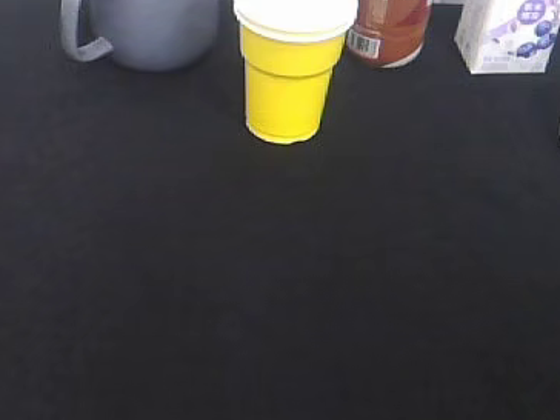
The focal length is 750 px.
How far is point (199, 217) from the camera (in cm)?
42.7
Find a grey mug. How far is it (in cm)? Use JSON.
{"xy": [142, 19], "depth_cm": 50.2}
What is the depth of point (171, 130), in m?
0.485
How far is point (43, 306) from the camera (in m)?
0.378
